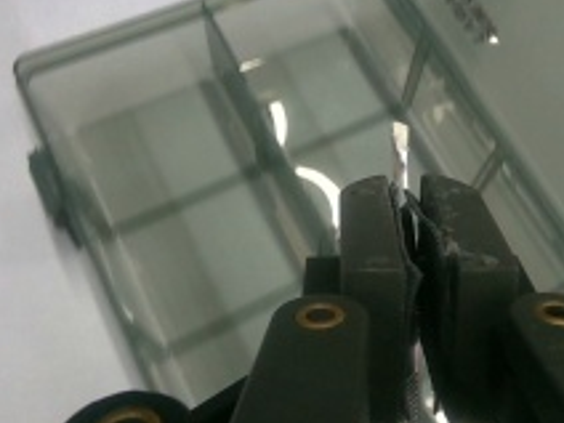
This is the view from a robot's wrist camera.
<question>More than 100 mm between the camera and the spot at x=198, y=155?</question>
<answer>Yes</answer>
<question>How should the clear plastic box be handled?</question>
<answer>Gently, without squeezing hard</answer>
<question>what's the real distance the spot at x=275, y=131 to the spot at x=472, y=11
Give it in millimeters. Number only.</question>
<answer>102</answer>
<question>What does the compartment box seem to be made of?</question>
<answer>Clear plastic</answer>
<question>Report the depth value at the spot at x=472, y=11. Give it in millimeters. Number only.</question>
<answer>246</answer>
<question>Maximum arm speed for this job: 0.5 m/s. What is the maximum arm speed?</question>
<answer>0.5 m/s</answer>
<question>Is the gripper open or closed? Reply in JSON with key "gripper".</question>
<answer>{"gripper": "closed"}</answer>
